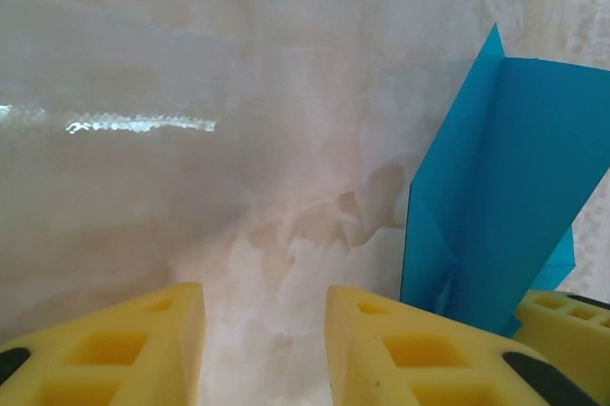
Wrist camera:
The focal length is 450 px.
I need to move sideways to line up with the blue paper at pixel (533, 129), and the move is 109 mm to the right.
The fingertips would draw level with the blue paper at pixel (533, 129) after a forward move of 96 mm.
